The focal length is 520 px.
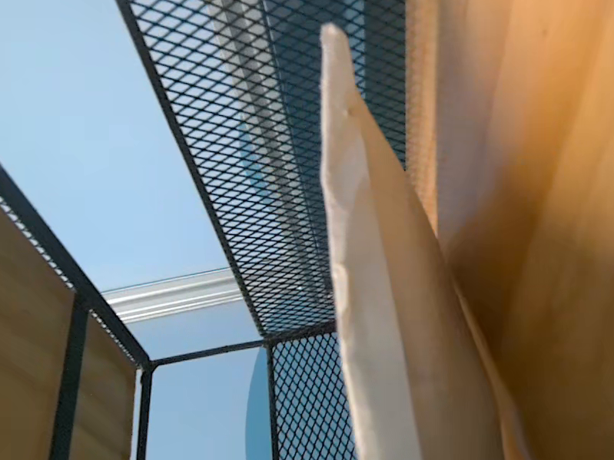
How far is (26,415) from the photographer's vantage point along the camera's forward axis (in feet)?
0.690

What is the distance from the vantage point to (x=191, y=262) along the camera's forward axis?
68.4 cm

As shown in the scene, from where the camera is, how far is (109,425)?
0.849 ft

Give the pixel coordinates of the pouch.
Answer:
(401, 365)

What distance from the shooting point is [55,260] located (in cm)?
24.6
